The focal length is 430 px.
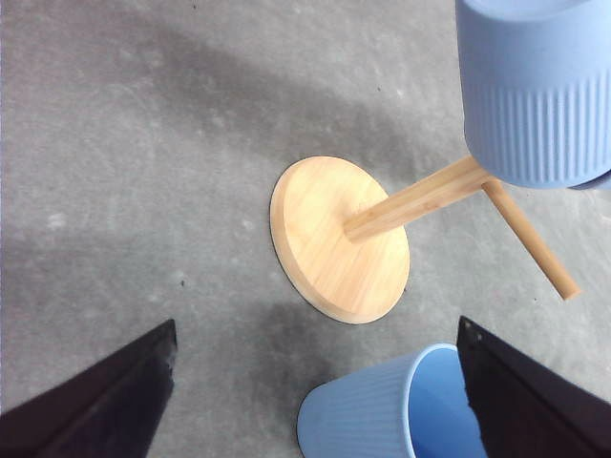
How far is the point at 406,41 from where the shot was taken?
0.598 metres

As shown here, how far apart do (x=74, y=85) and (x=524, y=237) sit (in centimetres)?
29.9

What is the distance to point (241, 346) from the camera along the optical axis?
291 millimetres

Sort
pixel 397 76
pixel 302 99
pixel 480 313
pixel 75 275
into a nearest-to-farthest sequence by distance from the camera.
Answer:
pixel 75 275, pixel 302 99, pixel 480 313, pixel 397 76

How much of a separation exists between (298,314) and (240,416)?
8.3 cm

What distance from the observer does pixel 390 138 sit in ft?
1.613

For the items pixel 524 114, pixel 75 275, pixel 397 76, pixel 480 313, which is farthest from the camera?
pixel 397 76

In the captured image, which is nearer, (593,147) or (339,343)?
(593,147)

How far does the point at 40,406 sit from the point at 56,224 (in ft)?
0.645

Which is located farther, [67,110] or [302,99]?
[302,99]

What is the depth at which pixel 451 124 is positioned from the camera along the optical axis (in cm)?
59.4

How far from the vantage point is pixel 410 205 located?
12.72 inches

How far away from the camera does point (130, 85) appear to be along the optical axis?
12.18 inches

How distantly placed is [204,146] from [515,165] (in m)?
0.220

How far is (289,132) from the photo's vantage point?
39.4cm

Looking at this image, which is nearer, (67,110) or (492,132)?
(492,132)

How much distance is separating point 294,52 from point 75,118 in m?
0.233

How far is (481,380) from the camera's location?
0.109 meters

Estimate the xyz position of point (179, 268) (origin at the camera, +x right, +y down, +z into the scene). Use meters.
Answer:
(-0.090, 0.026, 0.283)

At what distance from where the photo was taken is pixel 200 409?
0.261 m

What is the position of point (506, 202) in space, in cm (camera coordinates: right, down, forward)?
(11.8, -1.6, 27.1)

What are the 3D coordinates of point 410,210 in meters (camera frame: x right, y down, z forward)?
(0.069, -0.014, 0.326)

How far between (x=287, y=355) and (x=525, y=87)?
0.227 metres
